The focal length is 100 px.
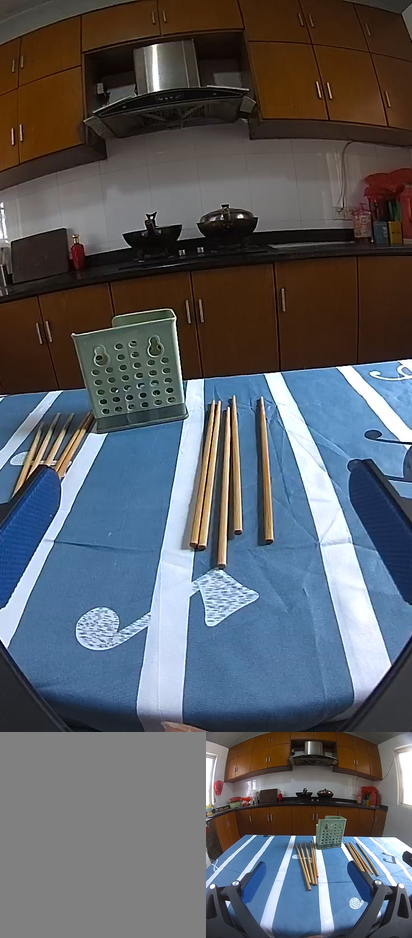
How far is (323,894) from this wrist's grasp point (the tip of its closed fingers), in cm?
16.0

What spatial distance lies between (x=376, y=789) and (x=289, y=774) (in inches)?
78.56

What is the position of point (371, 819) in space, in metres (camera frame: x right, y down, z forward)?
(1.227, -0.292, 1.597)

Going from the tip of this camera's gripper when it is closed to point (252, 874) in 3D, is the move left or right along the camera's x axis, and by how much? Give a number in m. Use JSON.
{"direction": "left", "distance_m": 0.052}

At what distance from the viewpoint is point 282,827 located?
63.85 inches

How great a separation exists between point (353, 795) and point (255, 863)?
90.49 inches

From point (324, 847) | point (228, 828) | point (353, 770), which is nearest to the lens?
point (324, 847)

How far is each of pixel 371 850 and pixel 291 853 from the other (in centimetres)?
41.0

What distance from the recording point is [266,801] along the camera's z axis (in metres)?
1.892

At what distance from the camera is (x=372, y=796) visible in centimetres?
161.8

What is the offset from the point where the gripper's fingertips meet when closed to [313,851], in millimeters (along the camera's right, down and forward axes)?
(20, 38, 297)

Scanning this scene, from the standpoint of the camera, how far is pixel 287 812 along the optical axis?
1532 millimetres

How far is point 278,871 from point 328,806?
1412 millimetres

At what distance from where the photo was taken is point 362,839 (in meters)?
0.567

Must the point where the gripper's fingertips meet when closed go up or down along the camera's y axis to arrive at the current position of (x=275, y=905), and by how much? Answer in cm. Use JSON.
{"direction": "down", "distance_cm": 13.8}

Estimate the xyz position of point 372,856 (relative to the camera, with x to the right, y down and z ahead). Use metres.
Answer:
(0.300, 0.101, 0.383)

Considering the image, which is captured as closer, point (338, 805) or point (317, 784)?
point (338, 805)

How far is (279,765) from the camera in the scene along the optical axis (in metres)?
1.393

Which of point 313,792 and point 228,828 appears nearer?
point 228,828

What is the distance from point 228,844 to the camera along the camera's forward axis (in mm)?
1287

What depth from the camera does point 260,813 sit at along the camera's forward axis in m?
1.513

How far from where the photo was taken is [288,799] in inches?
77.74

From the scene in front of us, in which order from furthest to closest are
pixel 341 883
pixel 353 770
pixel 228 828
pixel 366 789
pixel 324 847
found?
pixel 366 789 → pixel 353 770 → pixel 228 828 → pixel 324 847 → pixel 341 883

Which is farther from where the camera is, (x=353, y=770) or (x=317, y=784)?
(x=317, y=784)

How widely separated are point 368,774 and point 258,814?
7.620 feet

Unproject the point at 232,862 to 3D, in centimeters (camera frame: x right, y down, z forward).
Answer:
(-31.9, 11.5, 30.4)

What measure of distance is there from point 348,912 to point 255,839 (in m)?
0.581
